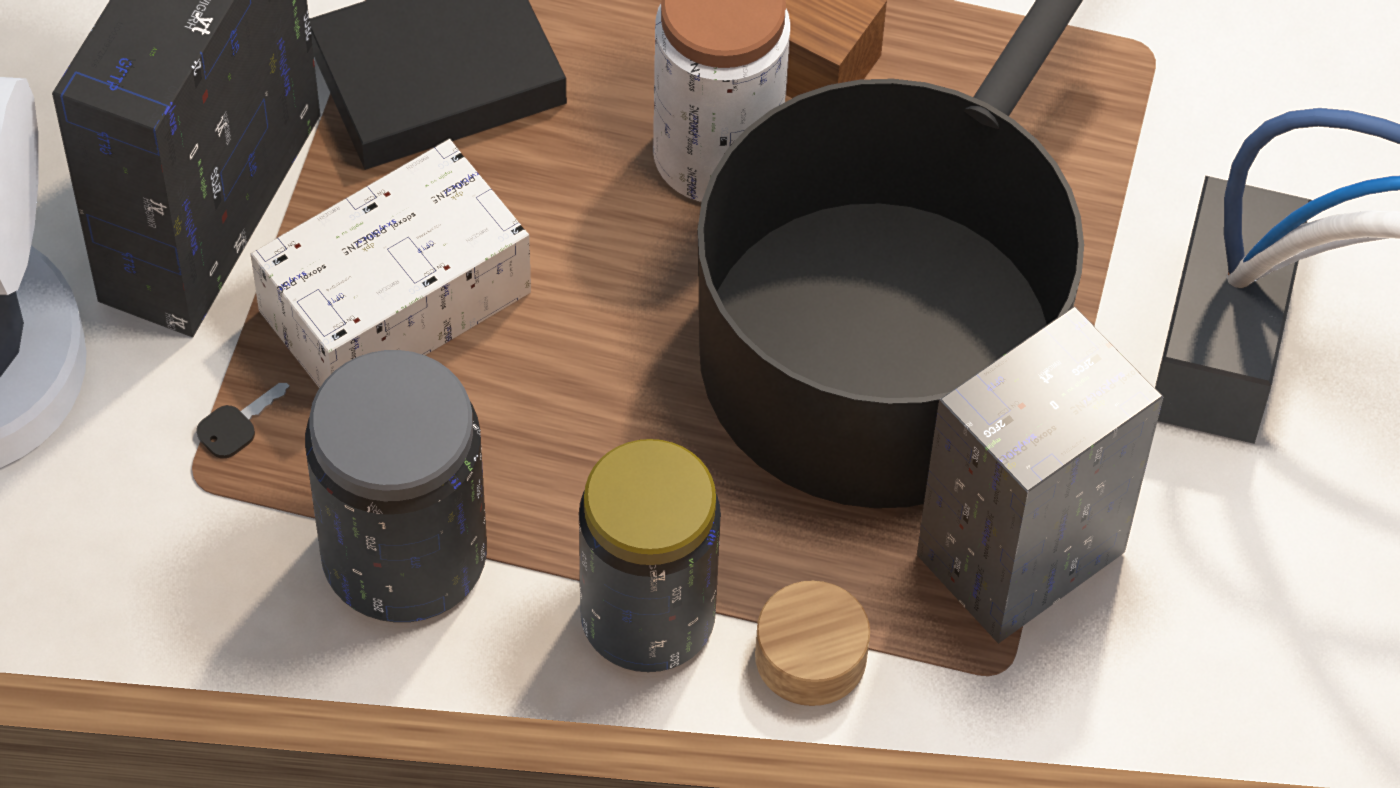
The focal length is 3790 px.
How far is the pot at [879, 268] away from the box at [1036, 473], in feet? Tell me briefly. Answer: ~0.9 ft
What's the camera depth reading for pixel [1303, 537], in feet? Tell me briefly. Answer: 6.6 ft.
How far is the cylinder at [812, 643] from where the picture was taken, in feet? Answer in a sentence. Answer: I'd estimate 6.3 ft.
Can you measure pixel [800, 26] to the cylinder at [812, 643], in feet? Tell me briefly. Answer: About 1.2 ft apart.
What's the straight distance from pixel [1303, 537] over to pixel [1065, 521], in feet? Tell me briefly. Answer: 0.6 ft
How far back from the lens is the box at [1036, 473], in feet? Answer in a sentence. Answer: It's 6.0 ft away.
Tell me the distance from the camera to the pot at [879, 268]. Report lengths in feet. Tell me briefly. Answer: 6.8 ft, roughly.
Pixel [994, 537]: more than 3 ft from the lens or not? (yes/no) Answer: yes
